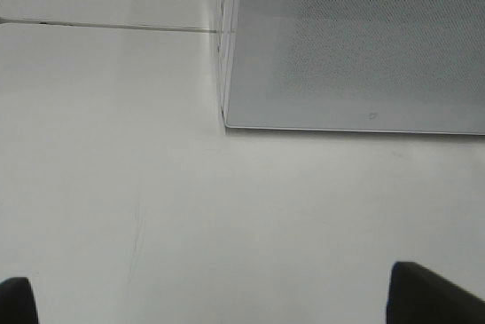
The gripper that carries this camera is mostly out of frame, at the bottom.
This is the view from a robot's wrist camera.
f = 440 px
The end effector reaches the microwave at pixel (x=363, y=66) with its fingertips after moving sixteen centimetres to the right, three centimetres up and thirty-seven centimetres forward.
